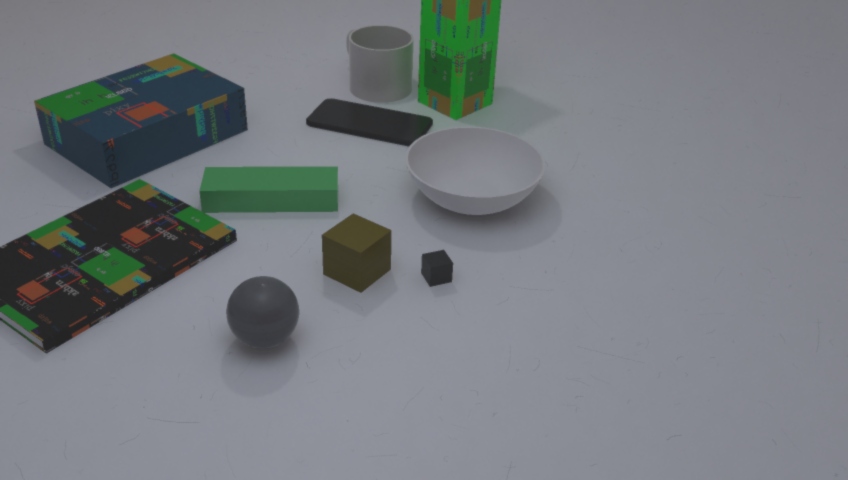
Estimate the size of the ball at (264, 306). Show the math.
True size ≈ 6.4 cm
Endpoints: (246, 344), (278, 280)
Size in the image = sqrt((278 - 246)^2 + (344 - 280)^2) = 72 px
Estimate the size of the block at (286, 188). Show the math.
True size ≈ 15.3 cm
Endpoints: (199, 190), (337, 188)
Size in the image = sqrt((337 - 199)^2 + (190 - 188)^2) = 138 px
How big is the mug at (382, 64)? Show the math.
True size ≈ 8.7 cm
Endpoints: (349, 64), (412, 64)
Size in the image = 412 - 349 = 63 px
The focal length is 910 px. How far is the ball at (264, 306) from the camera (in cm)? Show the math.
Distance from the camera = focal length * true size / size in the image = 910 * 6.4 / 72 = 80.9 cm
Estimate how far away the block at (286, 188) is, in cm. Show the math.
Distance from the camera = focal length * true size / size in the image = 910 * 15.3 / 138 = 100.9 cm
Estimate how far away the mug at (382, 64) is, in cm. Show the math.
Distance from the camera = focal length * true size / size in the image = 910 * 8.7 / 63 = 125.7 cm
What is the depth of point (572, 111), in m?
1.27
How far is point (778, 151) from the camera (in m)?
1.20
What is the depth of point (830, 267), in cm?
99.0
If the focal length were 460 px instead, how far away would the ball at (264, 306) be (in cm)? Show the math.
Distance from the camera = focal length * true size / size in the image = 460 * 6.4 / 72 = 40.9 cm
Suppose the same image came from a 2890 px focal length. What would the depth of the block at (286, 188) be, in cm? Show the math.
Distance from the camera = focal length * true size / size in the image = 2890 * 15.3 / 138 = 320.4 cm
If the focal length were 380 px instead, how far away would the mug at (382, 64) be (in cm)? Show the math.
Distance from the camera = focal length * true size / size in the image = 380 * 8.7 / 63 = 52.5 cm
